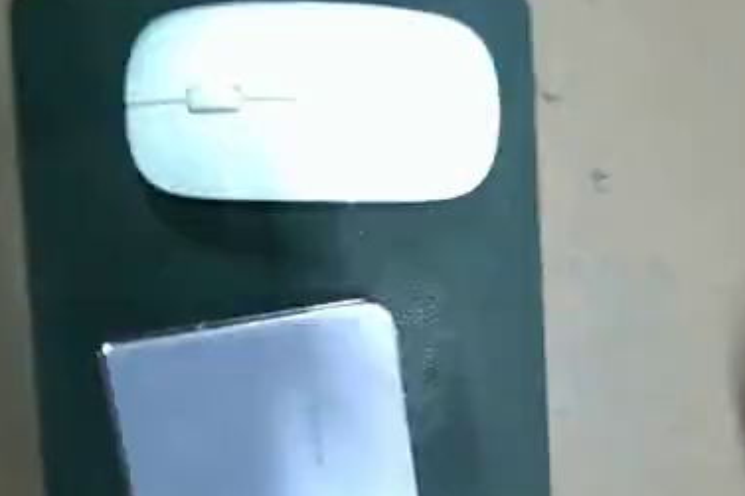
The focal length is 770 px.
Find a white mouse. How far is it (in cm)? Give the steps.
Pixel: (311, 99)
Edge pixels: (125, 102), (498, 102)
Size in pixels = 498 - 125 = 373 px
Actual size ≈ 11.2 cm
Distance from the camera = focal length × actual size / size in pixels = 770 × 11.2 / 373 = 23.1 cm
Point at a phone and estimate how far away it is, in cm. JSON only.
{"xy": [265, 429], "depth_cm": 23.7}
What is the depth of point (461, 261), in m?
0.257
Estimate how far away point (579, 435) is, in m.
0.270
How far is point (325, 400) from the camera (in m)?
0.241
